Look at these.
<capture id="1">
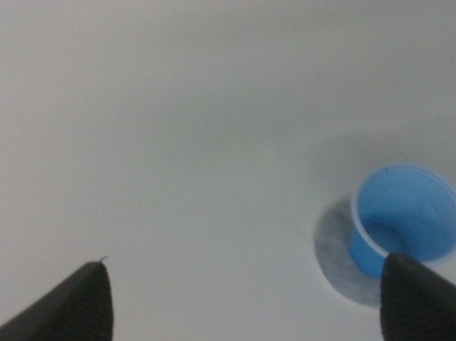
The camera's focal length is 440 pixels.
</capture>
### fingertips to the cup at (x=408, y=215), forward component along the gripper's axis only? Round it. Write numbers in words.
Seven inches

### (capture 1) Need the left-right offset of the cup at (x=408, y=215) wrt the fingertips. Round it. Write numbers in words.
Five inches right

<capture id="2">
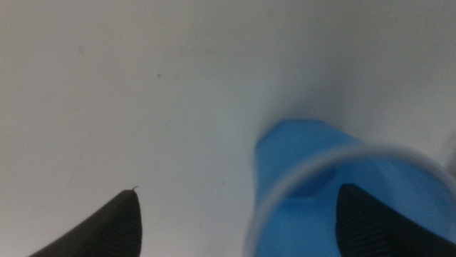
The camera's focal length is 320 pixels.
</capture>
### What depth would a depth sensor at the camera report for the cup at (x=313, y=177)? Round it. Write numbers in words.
Seven inches

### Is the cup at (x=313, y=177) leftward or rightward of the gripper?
Right

